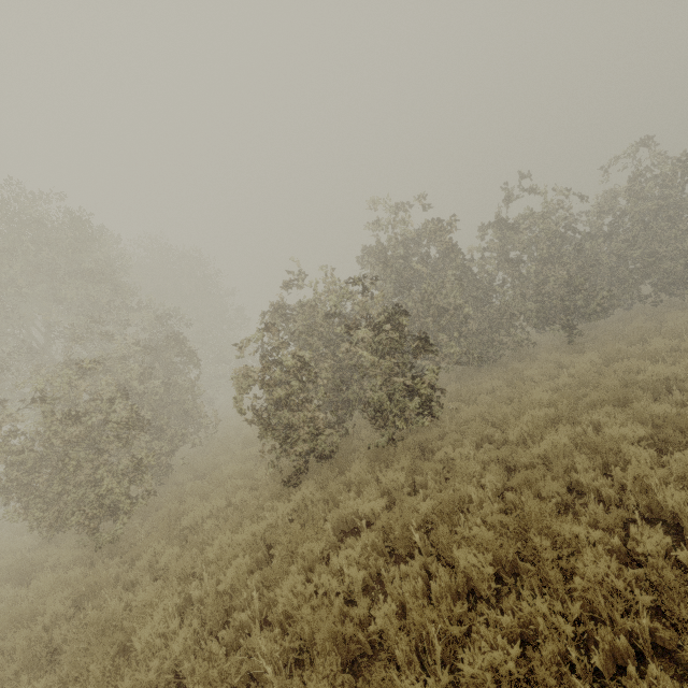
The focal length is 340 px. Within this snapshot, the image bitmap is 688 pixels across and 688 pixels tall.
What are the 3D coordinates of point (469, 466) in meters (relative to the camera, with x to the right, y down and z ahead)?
(2.40, 2.34, 6.59)

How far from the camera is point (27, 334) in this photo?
15.1 meters

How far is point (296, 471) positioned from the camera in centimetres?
795

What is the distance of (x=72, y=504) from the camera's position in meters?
7.68

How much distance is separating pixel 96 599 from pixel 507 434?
27.3 ft

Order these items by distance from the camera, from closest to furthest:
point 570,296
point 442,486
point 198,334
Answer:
point 442,486 < point 570,296 < point 198,334

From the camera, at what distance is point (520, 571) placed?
14.0 ft

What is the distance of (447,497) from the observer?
5.40 metres

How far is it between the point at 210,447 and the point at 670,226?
21.2m

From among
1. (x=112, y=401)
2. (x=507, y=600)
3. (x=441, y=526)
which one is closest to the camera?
(x=507, y=600)

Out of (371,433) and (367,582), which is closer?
(367,582)

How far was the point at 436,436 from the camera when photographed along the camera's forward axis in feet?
29.2

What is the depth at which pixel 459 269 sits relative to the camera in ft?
42.3

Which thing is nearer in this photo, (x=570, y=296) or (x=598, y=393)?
(x=598, y=393)

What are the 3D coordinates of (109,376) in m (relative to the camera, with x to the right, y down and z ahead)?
(-5.57, 0.78, 8.16)

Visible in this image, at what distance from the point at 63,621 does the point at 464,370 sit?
13.2 meters

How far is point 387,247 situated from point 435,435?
25.3 ft

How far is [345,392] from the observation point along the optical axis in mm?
10203

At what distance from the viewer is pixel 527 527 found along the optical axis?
453cm

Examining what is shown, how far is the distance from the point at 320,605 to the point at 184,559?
383cm

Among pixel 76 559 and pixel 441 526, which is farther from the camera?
pixel 76 559

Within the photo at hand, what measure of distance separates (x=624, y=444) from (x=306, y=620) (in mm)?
5441
